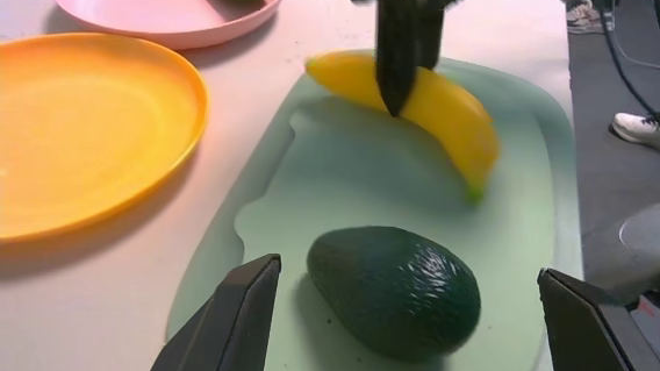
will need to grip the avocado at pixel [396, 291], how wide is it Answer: Roughly 5.1 cm.
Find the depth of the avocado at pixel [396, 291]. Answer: About 17.7 cm from the camera.
